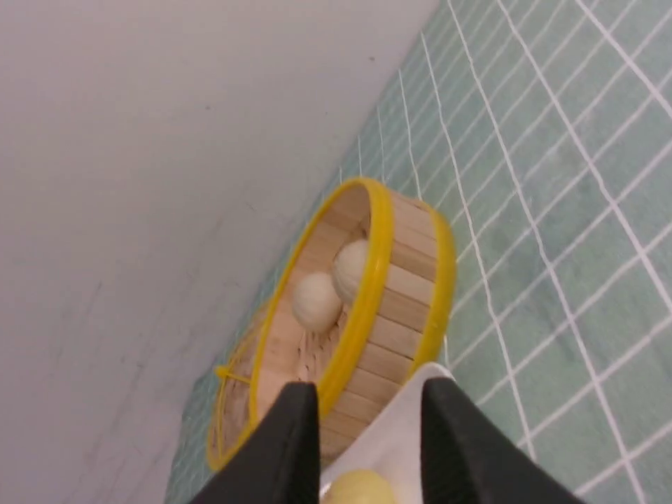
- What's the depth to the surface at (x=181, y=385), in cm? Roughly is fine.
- around 113 cm
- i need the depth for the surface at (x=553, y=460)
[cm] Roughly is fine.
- around 30 cm
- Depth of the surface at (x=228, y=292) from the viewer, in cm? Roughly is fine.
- around 102 cm
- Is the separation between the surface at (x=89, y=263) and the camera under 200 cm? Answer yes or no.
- yes
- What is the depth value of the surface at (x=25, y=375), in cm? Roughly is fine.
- around 109 cm
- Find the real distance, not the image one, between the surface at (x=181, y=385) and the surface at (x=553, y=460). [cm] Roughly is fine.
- around 92 cm
